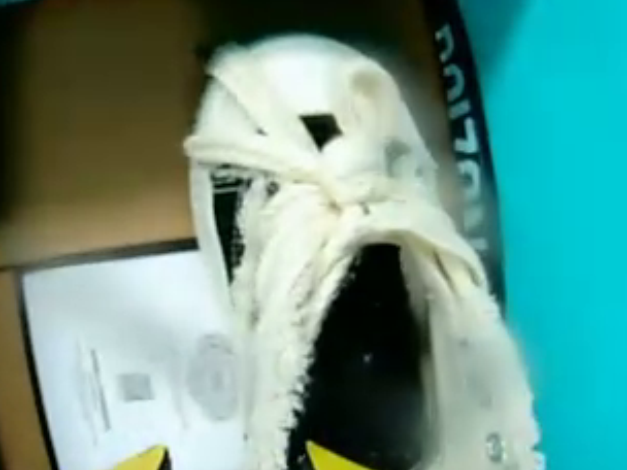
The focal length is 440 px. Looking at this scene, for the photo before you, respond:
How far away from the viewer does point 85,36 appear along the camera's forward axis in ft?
0.579

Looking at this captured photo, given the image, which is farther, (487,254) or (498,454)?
(487,254)

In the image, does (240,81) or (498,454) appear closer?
(498,454)

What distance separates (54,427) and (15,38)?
0.197 metres

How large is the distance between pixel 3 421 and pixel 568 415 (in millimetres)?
254

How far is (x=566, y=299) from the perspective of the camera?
0.487 ft

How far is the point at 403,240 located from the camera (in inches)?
4.48

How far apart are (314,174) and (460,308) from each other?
5.4 centimetres

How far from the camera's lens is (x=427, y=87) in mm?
212

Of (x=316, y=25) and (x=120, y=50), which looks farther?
(x=316, y=25)

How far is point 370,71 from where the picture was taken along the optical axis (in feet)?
0.404

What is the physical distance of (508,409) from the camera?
10.5 centimetres

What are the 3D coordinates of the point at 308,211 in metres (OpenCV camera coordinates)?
(-0.001, -0.006, 0.119)

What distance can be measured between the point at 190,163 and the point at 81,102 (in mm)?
62

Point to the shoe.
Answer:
(361, 301)

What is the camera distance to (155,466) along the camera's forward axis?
91 mm

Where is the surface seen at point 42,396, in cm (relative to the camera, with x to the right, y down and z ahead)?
(-12.4, 7.3, 16.4)

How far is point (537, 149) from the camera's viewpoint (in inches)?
6.25

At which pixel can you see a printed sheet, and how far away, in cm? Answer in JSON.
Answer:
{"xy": [135, 384], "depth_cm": 17.5}
